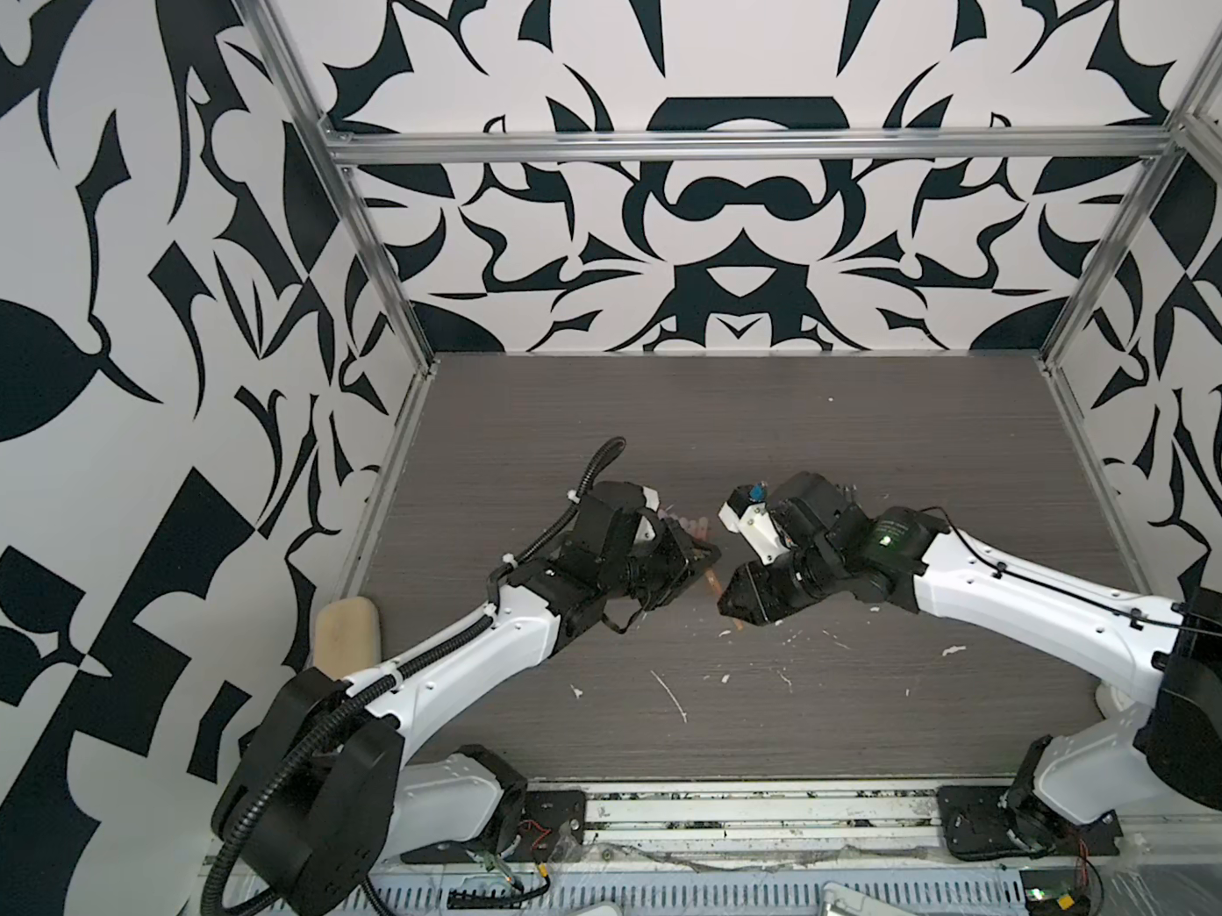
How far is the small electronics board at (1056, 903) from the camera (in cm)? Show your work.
Endpoints: (1024, 903), (1089, 903)
Real size ≈ 6.6 cm
Apparent size = 1089 − 1024 = 65 px
Focal length ≈ 660 px
Distance = focal length × real size / apparent size = 660 × 6.6 / 65 = 67.0 cm
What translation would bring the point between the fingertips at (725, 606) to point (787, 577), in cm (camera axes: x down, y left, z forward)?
-5.7, -6.0, -10.1
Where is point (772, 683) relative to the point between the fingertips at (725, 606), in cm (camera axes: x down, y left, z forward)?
12.4, -6.2, 8.7
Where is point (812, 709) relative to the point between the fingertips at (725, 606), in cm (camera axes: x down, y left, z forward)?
14.8, -11.1, 6.6
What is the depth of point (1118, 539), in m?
1.031
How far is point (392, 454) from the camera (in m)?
1.156
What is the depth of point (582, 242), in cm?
110.0
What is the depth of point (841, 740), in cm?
81.3
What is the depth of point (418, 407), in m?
1.206
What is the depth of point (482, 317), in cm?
121.4
